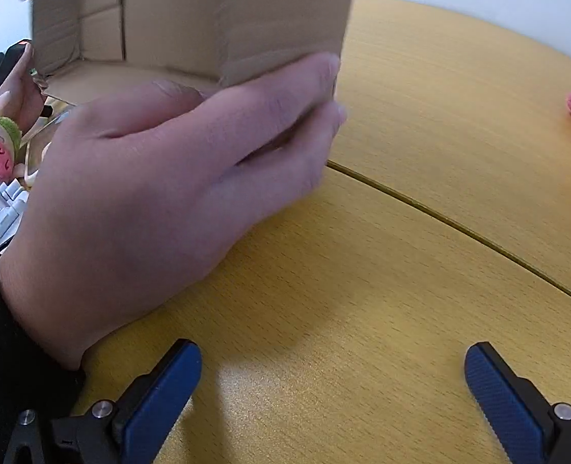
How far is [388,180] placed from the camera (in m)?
0.171

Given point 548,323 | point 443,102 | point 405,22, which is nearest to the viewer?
point 548,323

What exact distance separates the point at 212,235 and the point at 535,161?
8.99 inches

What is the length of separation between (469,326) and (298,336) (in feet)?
0.240

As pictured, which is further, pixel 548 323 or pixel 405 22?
pixel 405 22

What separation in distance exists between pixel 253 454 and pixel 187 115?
4.57 inches

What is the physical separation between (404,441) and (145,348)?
114mm

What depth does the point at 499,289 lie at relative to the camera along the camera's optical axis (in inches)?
4.69

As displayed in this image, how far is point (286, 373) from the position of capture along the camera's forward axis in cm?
11.1

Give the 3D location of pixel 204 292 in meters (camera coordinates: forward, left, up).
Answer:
(0.139, 0.038, -0.027)

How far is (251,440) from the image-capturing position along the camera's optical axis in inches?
3.77

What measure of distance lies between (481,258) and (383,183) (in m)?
0.069

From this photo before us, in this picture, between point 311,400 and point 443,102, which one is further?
point 443,102

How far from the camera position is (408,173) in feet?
0.567

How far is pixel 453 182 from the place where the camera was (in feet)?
0.542

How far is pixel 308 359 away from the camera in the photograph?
114mm

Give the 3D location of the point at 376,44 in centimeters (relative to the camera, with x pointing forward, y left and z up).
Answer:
(34.2, -10.8, 24.6)

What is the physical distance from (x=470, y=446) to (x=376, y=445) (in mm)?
37

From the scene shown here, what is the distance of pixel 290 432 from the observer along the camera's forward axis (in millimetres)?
96

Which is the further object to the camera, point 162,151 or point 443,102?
point 443,102

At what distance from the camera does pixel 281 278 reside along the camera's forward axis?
139 mm

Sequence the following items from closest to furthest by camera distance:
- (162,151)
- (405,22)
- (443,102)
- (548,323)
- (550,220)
(162,151) → (548,323) → (550,220) → (443,102) → (405,22)

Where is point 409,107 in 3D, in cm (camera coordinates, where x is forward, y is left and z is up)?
(22.2, -9.6, 10.2)
